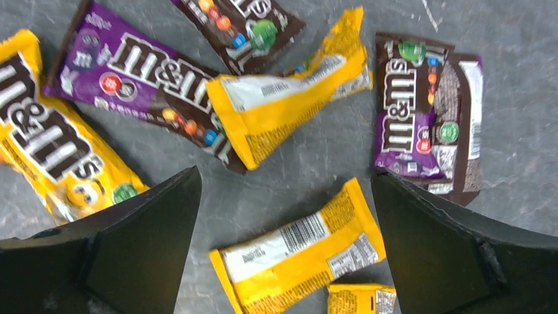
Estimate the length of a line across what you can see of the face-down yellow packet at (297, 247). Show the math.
Physical size ≈ 4.9 cm
Edge pixels: (285, 225), (319, 289)
Size in the image = √((319 − 285)² + (289 − 225)²) = 72 px
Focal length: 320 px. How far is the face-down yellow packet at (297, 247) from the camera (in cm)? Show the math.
Depth = focal length × physical size / size in the image = 320 × 4.9 / 72 = 21.8 cm
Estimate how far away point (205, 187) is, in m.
0.224
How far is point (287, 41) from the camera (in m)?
0.216
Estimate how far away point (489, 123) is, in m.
0.301
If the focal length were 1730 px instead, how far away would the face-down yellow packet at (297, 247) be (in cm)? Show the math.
Depth = focal length × physical size / size in the image = 1730 × 4.9 / 72 = 117.7 cm
